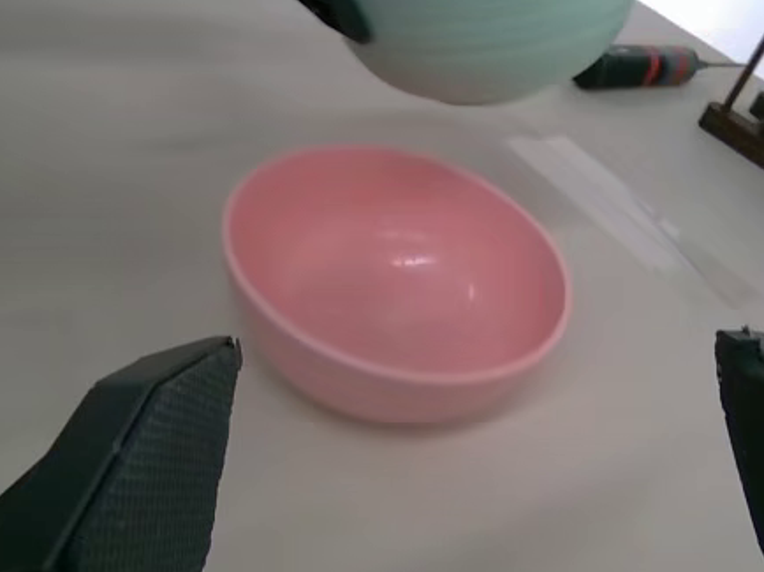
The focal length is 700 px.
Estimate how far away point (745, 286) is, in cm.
41.7
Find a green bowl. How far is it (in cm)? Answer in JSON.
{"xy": [490, 7], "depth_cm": 26.6}
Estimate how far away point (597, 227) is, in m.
0.416
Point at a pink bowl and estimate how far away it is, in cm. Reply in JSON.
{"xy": [404, 291], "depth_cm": 31.4}
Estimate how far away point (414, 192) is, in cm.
32.4
